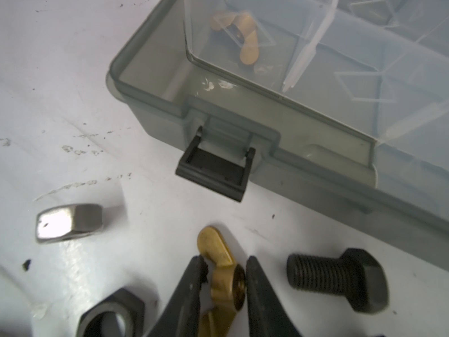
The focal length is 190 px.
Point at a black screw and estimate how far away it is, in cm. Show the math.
Position in the image: (339, 280)
Edges: (333, 295), (350, 248)
Span in the image = √((350 - 333)² + (295 - 248)²) = 50 px
True span ≈ 2.4 cm
Depth = focal length × true span / span in the image = 190 × 2.4 / 50 = 9.1 cm
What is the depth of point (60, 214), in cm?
7.9
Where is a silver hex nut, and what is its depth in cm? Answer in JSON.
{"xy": [70, 223], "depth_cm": 7.9}
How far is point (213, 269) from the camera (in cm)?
9.8
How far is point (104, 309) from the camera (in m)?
0.08
